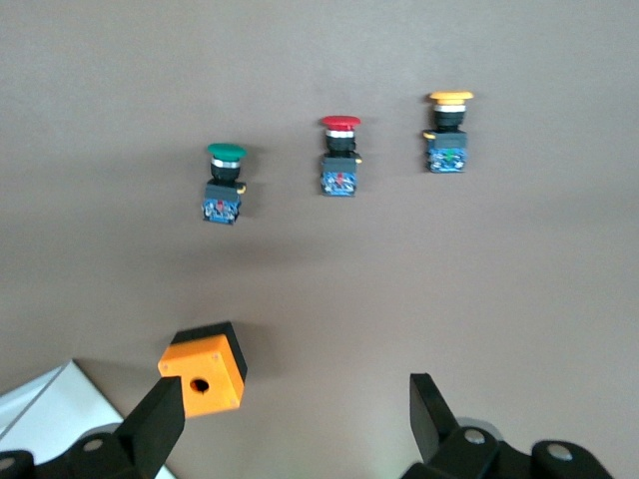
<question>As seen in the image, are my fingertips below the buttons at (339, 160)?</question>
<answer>Yes.</answer>
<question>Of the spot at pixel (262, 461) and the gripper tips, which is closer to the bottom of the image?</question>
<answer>The spot at pixel (262, 461) is nearer the bottom of the image than the gripper tips.</answer>
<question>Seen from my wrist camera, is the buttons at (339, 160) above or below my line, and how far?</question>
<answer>Around 11.3 centimeters up, I think.</answer>
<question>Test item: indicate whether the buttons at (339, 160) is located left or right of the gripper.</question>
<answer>I'm going with right.</answer>
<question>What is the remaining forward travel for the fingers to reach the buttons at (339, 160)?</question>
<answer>About 23.1 centimeters.</answer>
